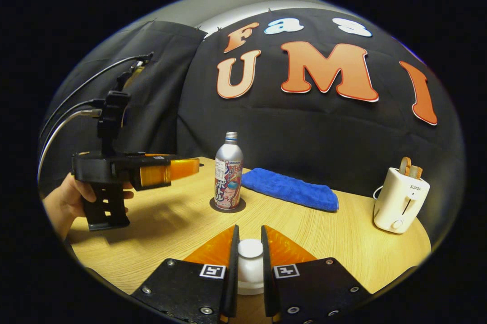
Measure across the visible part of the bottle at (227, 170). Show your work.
Physical size ≈ 5.7 cm
Edge pixels: (215, 170), (241, 171)
Apparent size = √((241 − 215)² + (171 − 170)²) = 26 px
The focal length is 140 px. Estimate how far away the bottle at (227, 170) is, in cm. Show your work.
Distance = focal length × physical size ÷ apparent size = 140 × 5.7 ÷ 26 = 30.7 cm
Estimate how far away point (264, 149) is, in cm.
59.3
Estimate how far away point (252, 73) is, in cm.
52.7
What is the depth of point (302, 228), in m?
0.27
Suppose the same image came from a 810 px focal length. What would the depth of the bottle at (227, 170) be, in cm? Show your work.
Distance = focal length × physical size ÷ apparent size = 810 × 5.7 ÷ 26 = 177.6 cm
